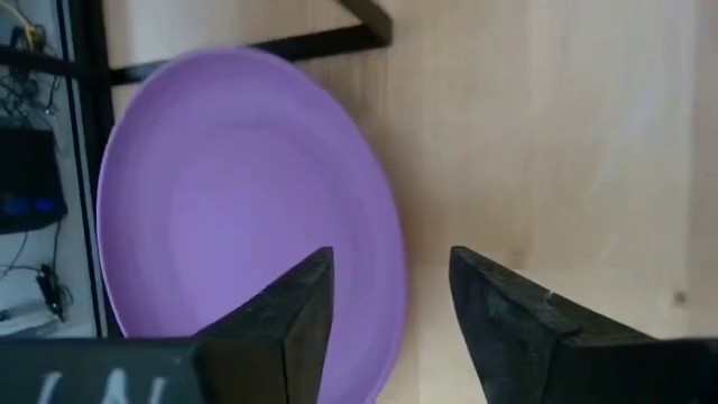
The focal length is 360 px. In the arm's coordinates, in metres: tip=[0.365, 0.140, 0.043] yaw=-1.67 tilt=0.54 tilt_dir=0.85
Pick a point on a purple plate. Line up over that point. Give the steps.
Purple plate: at (242, 181)
Going straight down, the gripper lands at: (437, 246)
Gap right in the picture ≈ -0.107 m
Gap up in the picture ≈ 0.029 m
Picture right, in the arm's axes = (cos(yaw), sin(yaw)) = (cos(-1.67), sin(-1.67)) = (-0.099, -0.995)
Picture up, in the arm's axes = (-sin(yaw), cos(yaw)) = (0.995, -0.099)
Move = gap right × picture right + gap up × picture up = -0.107 × (-0.099, -0.995) + 0.029 × (0.995, -0.099) = (0.039, 0.104) m
Target = tip + move = (0.365, 0.140) + (0.039, 0.104) = (0.404, 0.244) m
Distance to move = √(0.039² + 0.104²) = 0.111 m
Lined up already (within 0.02 m)? 0.111 ≥ 0.02, so no
